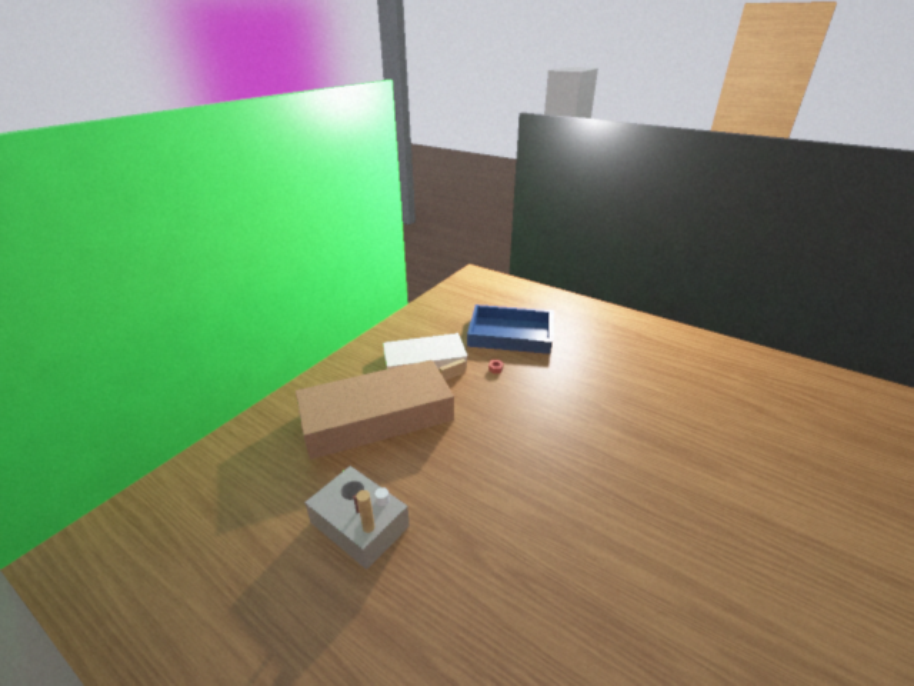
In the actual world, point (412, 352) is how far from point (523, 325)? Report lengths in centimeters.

27.2 cm

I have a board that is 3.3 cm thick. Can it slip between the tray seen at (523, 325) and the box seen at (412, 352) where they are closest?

Nope

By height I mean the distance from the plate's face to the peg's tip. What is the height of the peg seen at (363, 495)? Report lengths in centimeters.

6.0 cm

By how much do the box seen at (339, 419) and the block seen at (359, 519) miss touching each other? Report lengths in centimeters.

7.4 cm

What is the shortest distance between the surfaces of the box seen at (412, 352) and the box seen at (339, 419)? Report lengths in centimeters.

2.8 cm

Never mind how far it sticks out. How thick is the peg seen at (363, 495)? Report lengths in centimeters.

1.5 cm

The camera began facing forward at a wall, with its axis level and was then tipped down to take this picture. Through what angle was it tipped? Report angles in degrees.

34°

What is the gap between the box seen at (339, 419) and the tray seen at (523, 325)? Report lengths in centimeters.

13.3 cm

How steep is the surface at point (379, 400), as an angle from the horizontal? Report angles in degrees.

0°

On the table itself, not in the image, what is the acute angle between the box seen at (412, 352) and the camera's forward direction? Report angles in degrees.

78°

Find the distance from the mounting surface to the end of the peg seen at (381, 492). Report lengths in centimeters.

1.6 cm

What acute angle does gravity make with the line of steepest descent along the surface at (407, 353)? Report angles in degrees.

90°

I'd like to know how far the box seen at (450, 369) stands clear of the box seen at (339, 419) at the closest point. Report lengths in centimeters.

1.5 cm

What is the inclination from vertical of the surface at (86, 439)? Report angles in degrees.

0°

